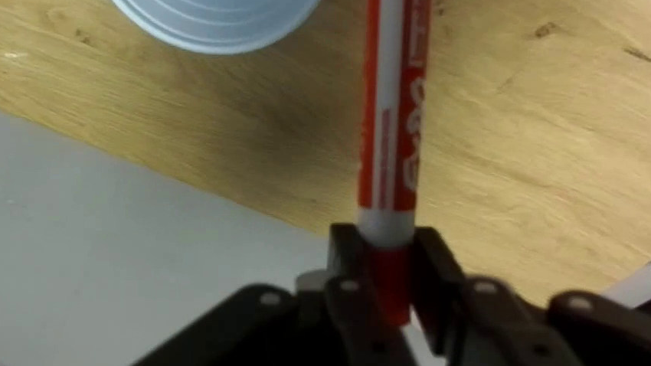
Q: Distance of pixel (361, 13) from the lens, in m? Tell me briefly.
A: From the viewpoint of this photo, pixel (361, 13) is 0.368 m away.
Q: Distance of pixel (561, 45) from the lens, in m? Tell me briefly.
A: From the viewpoint of this photo, pixel (561, 45) is 0.383 m away.
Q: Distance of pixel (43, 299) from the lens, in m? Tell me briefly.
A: From the viewpoint of this photo, pixel (43, 299) is 0.671 m away.
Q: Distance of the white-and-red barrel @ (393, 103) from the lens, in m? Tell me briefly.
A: From the viewpoint of this photo, the white-and-red barrel @ (393, 103) is 0.148 m away.
